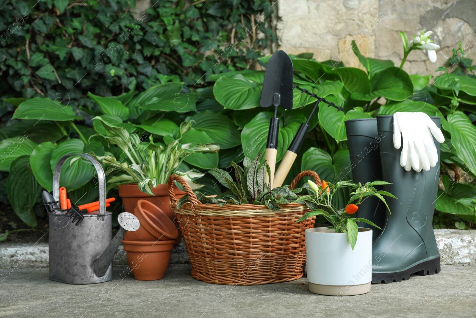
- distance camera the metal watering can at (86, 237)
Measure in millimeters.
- 1341 mm
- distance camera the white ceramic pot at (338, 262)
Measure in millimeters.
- 1196 mm
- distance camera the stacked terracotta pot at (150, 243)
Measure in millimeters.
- 1348 mm
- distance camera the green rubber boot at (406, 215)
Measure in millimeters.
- 1350 mm
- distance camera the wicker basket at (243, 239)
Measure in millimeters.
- 1266 mm
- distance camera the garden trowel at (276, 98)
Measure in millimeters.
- 1525 mm
